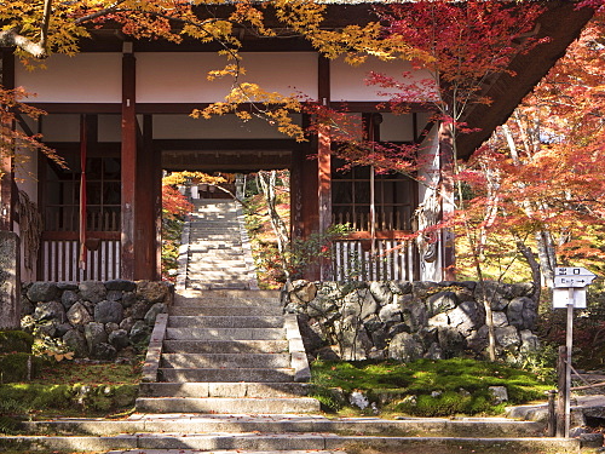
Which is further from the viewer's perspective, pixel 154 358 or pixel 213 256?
pixel 213 256

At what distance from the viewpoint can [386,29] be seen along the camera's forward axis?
11.3 metres

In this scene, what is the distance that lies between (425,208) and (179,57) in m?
4.41

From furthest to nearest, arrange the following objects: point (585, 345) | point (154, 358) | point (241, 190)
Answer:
1. point (241, 190)
2. point (585, 345)
3. point (154, 358)

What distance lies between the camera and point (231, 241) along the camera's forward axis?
18.4 meters

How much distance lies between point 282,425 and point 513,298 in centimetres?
479

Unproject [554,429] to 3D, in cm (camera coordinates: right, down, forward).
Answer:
(241, 194, 801)

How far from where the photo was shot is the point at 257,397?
29.5ft

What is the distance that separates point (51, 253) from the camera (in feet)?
41.5

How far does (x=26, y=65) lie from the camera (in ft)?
36.6

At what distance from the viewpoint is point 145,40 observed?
11819mm

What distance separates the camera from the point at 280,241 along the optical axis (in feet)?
64.7

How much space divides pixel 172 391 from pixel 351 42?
4.91 m

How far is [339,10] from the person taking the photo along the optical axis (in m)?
11.2

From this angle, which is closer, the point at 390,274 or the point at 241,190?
the point at 390,274

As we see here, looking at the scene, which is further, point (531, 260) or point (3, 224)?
point (531, 260)

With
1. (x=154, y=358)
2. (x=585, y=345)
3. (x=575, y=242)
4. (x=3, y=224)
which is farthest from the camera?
(x=575, y=242)

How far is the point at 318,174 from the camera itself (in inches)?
518

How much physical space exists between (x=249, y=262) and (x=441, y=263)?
5.01 m

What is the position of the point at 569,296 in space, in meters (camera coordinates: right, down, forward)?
(2.60, 0.67, 8.16)

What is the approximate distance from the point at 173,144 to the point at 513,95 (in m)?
5.87

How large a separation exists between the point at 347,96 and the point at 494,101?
288cm

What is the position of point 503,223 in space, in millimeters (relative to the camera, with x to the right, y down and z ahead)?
(3004, -62, 12357)
